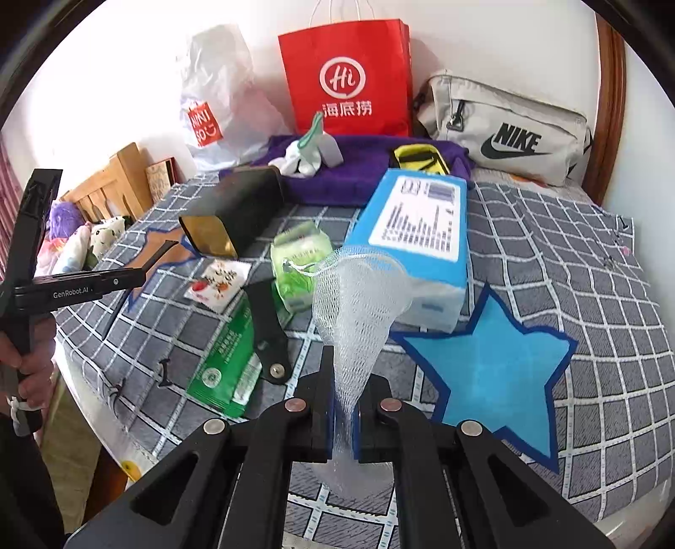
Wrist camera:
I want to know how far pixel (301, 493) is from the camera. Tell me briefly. Approximately 12.1 cm.
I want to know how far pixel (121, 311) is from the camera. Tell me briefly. Approximately 24.0 cm.
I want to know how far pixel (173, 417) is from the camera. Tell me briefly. Approximately 15.6 cm.
